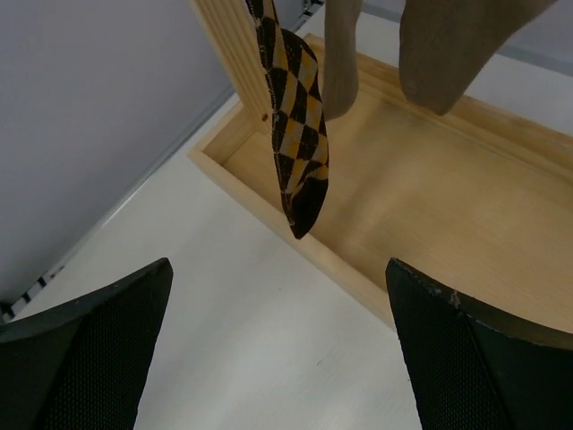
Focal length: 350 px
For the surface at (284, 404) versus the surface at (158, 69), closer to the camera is the surface at (284, 404).
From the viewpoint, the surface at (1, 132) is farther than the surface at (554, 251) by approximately 3.5 in.
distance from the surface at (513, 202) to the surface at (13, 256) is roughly 25.6 in
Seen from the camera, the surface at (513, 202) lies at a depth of 13.9 in.
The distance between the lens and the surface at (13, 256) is 19.9 in.
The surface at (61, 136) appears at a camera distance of 18.2 in.
